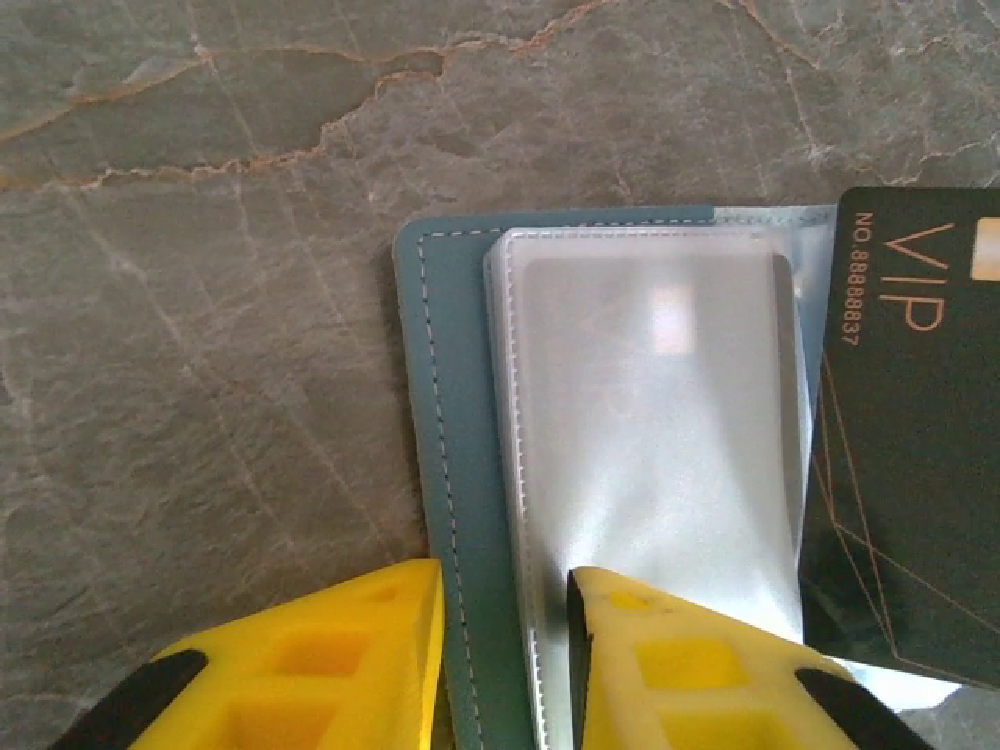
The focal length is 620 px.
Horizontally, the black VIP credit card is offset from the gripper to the right.
